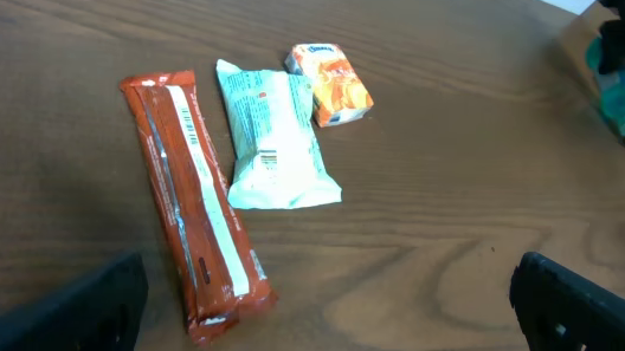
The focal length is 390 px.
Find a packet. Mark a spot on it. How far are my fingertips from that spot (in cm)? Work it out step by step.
Where the fingertips would meet: at (322, 274), depth ~ 9.5 cm
Packet: at (283, 181), depth ~ 24.9 cm
Forward = object depth - fingertip depth = 24.9 - 9.5 = 15.4 cm
Right of the fingertips ~ -2.7 cm
Down from the fingertips ~ -0.6 cm
Straight-line distance = sqrt(forward**2 + right**2 + down**2) = sqrt(15.4**2 + (-2.7)**2 + (-0.6)**2) = 15.6 cm
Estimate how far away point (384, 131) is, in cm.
37.0
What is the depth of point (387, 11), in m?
0.509
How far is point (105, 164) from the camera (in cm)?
23.3
